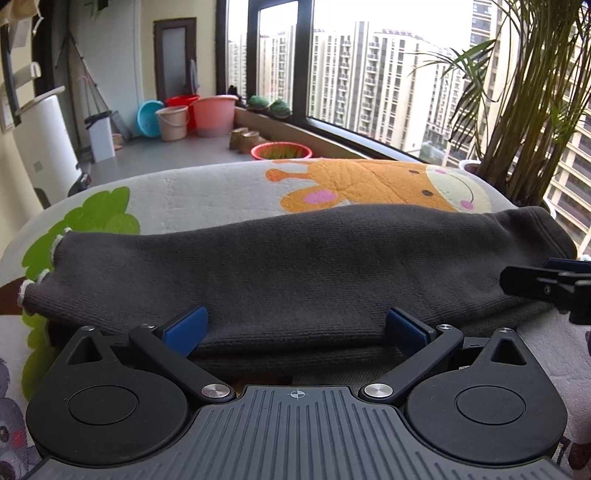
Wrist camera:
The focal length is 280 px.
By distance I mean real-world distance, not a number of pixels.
The estimated distance from the spot at pixel (141,31) to the spot at pixel (501,163) is 270.9cm.
The camera depth at the spot at pixel (395,145) is 128.1cm.
Taking depth into account, the spot at pixel (395,326) and the spot at pixel (494,192) are 31.8cm apart.
The spot at pixel (494,192) is at a depth of 31.1cm.
